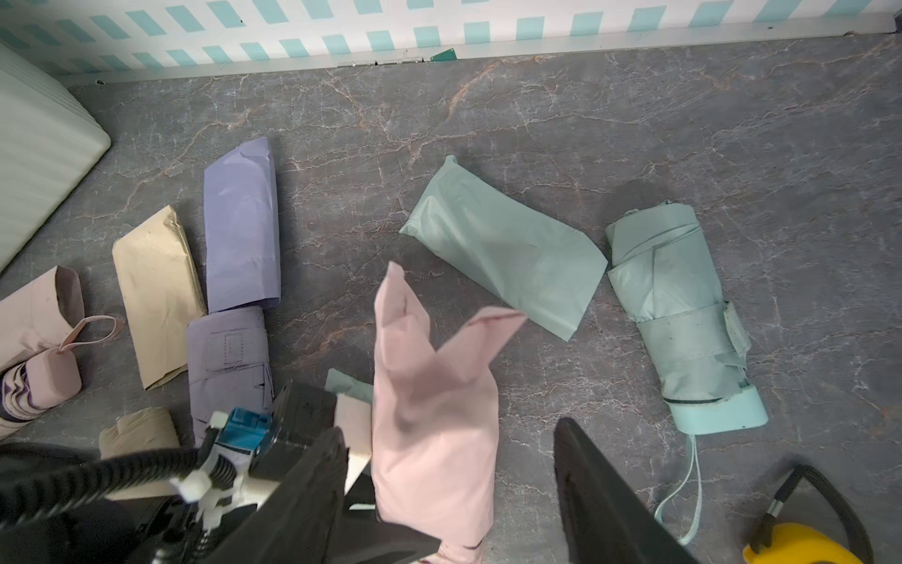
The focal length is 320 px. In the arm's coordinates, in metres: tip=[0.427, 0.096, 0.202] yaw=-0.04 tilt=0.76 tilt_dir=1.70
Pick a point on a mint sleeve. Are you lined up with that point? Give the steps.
Mint sleeve: pixel (502, 254)
Spot straight below the gripper: (480, 401)
Error right in the picture ≈ 0.023 m
Error up in the picture ≈ 0.116 m
Picture right, in the arm's axes = (cos(yaw), sin(yaw)) = (cos(-0.04), sin(-0.04)) = (0.999, -0.040)
Picture up, in the arm's axes = (-sin(yaw), cos(yaw)) = (0.040, 0.999)
Move = error right * picture right + error up * picture up = 0.023 * (0.999, -0.040) + 0.116 * (0.040, 0.999) = (0.028, 0.115) m
New position = tip + move = (0.427, 0.096) + (0.028, 0.115) = (0.455, 0.211) m
Distance to move = sqrt(0.028^2 + 0.115^2) = 0.118 m
Lined up (within 0.02 m)? 0.118 >= 0.02, so no
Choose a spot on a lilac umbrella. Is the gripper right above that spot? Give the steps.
Lilac umbrella: pixel (227, 361)
Spot straight below the gripper: (480, 401)
Error right in the picture ≈ -0.224 m
Error up in the picture ≈ 0.029 m
Picture right, in the arm's axes = (cos(yaw), sin(yaw)) = (cos(-0.04), sin(-0.04)) = (0.999, -0.040)
Picture up, in the arm's axes = (-sin(yaw), cos(yaw)) = (0.040, 0.999)
Move = error right * picture right + error up * picture up = -0.224 * (0.999, -0.040) + 0.029 * (0.040, 0.999) = (-0.223, 0.038) m
New position = tip + move = (0.427, 0.096) + (-0.223, 0.038) = (0.204, 0.134) m
Distance to move = sqrt((-0.223)^2 + 0.038^2) = 0.226 m
Lined up (within 0.02 m)? 0.226 >= 0.02, so no
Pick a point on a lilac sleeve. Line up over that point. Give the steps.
Lilac sleeve: pixel (242, 224)
Spot straight below the gripper: (480, 401)
Error right in the picture ≈ -0.236 m
Error up in the picture ≈ 0.156 m
Picture right, in the arm's axes = (cos(yaw), sin(yaw)) = (cos(-0.04), sin(-0.04)) = (0.999, -0.040)
Picture up, in the arm's axes = (-sin(yaw), cos(yaw)) = (0.040, 0.999)
Move = error right * picture right + error up * picture up = -0.236 * (0.999, -0.040) + 0.156 * (0.040, 0.999) = (-0.230, 0.165) m
New position = tip + move = (0.427, 0.096) + (-0.230, 0.165) = (0.197, 0.261) m
Distance to move = sqrt((-0.230)^2 + 0.165^2) = 0.283 m
Already lined up (within 0.02 m)? 0.283 >= 0.02, so no
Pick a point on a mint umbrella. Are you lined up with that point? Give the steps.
Mint umbrella: pixel (683, 312)
Spot straight below the gripper: (480, 401)
Error right in the picture ≈ 0.149 m
Error up in the picture ≈ 0.062 m
Picture right, in the arm's axes = (cos(yaw), sin(yaw)) = (cos(-0.04), sin(-0.04)) = (0.999, -0.040)
Picture up, in the arm's axes = (-sin(yaw), cos(yaw)) = (0.040, 0.999)
Move = error right * picture right + error up * picture up = 0.149 * (0.999, -0.040) + 0.062 * (0.040, 0.999) = (0.151, 0.056) m
New position = tip + move = (0.427, 0.096) + (0.151, 0.056) = (0.578, 0.152) m
Distance to move = sqrt(0.151^2 + 0.056^2) = 0.161 m
Lined up (within 0.02 m)? 0.161 >= 0.02, so no
